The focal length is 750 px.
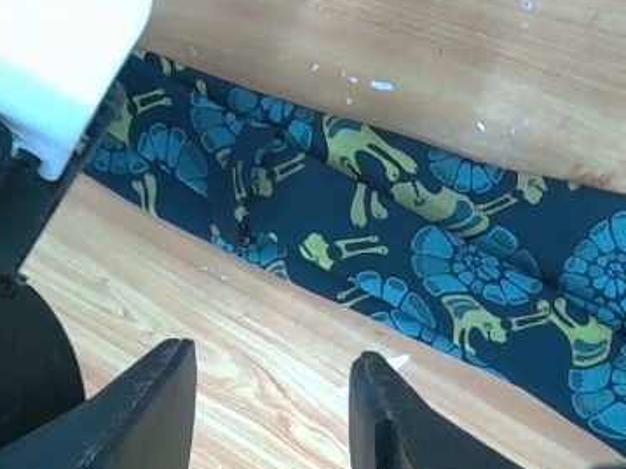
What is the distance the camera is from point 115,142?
31.3 cm

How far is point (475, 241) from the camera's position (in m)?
0.250

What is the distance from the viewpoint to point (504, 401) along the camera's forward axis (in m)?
0.259

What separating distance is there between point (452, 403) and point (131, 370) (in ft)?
0.555

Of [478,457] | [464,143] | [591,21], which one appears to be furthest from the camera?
[464,143]

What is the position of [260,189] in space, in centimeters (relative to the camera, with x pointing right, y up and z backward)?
(-1.9, 1.6, -27.5)

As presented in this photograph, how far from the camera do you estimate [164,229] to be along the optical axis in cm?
31.5

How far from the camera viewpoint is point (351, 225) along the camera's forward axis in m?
0.262

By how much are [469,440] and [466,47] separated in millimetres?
183

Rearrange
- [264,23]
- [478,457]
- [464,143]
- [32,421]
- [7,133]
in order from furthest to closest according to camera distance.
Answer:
[264,23]
[464,143]
[7,133]
[32,421]
[478,457]

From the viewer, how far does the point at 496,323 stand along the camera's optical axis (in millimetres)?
245

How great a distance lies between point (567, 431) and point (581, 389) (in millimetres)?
23

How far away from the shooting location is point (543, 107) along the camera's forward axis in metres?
0.243

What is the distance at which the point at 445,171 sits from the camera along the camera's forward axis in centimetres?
25.3

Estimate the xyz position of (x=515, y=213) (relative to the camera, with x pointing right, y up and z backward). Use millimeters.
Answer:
(65, 7, -244)

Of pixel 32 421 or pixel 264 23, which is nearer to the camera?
pixel 32 421

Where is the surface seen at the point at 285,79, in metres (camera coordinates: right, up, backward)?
(-0.010, 0.058, -0.282)

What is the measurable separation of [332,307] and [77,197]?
0.429 feet

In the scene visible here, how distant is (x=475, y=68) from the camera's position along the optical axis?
0.251 metres

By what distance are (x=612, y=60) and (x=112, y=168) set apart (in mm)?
196

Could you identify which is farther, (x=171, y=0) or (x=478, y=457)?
(x=171, y=0)

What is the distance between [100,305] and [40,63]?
0.674 ft

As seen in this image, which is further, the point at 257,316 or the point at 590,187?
the point at 257,316
